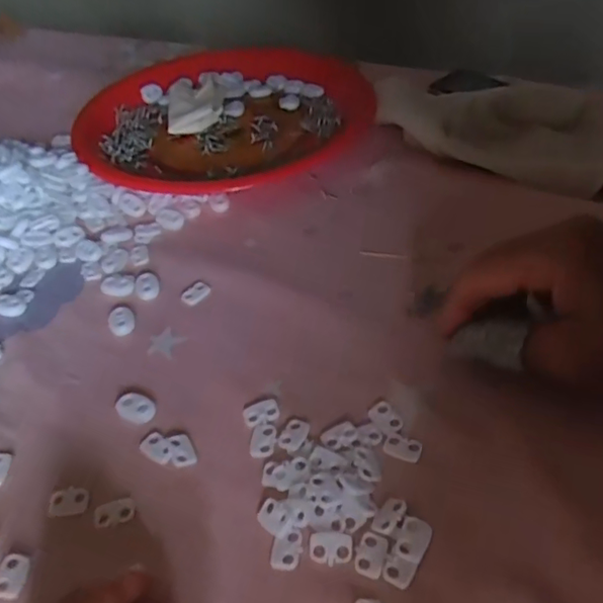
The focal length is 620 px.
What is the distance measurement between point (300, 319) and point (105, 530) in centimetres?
15.7

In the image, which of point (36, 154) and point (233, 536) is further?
point (36, 154)

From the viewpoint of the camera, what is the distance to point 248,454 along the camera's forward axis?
31.1 cm

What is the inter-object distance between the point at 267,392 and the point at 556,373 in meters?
0.146

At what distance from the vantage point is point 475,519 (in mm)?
273

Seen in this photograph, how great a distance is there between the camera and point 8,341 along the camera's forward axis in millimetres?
379

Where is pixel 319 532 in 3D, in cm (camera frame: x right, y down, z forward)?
(0.8, 10.3, 27.5)

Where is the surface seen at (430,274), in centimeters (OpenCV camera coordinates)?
(8.4, -1.7, 40.1)

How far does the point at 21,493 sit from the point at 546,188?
14.78 inches

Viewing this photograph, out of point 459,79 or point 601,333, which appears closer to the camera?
point 601,333

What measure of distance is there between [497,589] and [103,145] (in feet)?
1.465

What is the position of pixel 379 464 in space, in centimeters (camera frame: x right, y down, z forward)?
(3.8, 7.9, 29.9)

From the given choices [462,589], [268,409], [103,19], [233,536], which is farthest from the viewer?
[103,19]

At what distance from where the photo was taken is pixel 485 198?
42.0 cm

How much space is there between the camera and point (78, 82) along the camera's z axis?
646mm

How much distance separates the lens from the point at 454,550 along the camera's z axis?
264 millimetres

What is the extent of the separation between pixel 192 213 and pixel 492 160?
0.727 feet

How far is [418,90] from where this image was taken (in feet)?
1.762

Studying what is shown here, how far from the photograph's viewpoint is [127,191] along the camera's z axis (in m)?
0.468

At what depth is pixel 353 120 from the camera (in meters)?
0.540

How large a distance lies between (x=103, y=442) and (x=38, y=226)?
0.199m

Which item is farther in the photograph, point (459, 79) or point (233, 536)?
point (459, 79)

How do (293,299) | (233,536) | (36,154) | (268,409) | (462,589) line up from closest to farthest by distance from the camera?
(462,589) → (233,536) → (268,409) → (293,299) → (36,154)
